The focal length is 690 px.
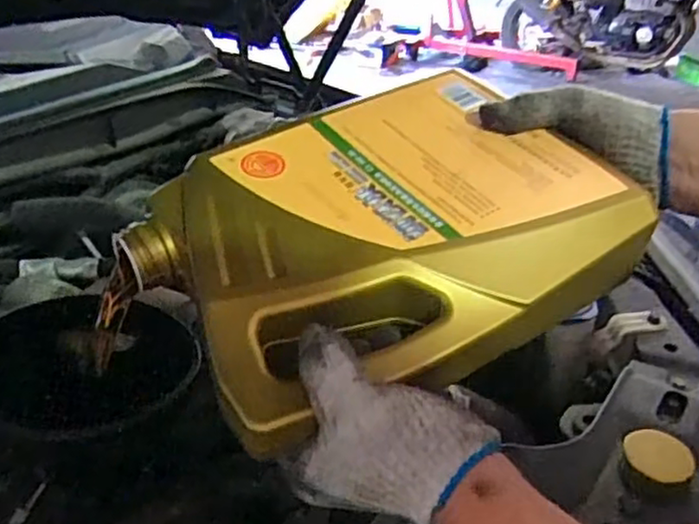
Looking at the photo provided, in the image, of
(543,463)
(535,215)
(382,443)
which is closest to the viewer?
(382,443)

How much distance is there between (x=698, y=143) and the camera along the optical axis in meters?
0.47

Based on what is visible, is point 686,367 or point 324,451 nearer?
point 324,451

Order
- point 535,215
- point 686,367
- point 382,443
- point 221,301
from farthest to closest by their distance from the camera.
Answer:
point 686,367 → point 535,215 → point 221,301 → point 382,443

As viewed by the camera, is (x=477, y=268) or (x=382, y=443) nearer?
(x=382, y=443)

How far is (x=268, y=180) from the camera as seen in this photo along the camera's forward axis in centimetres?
44.7

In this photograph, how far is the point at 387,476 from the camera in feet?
1.11

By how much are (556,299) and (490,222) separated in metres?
0.06

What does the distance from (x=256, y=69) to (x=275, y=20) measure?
10.7cm

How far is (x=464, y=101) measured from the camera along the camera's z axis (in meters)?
0.52

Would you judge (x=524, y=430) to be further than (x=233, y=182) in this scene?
Yes

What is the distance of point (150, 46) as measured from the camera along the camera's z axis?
107.7 cm

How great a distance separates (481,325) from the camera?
396mm

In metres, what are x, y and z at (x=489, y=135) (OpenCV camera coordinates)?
(0.100, -0.091, 0.492)

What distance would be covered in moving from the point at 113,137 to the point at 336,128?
524 millimetres

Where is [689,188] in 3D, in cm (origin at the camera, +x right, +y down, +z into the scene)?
(23.5, -5.1, 47.2)

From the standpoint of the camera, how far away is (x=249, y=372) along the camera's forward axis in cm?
36.2

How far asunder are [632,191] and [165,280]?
1.023 feet

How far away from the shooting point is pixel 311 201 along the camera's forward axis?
0.43m

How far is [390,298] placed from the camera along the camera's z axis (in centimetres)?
40.2

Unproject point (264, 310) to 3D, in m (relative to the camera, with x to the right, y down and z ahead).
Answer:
(-0.048, 0.027, 0.383)

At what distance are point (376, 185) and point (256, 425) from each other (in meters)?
0.18

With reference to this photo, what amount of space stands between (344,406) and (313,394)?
0.02 metres
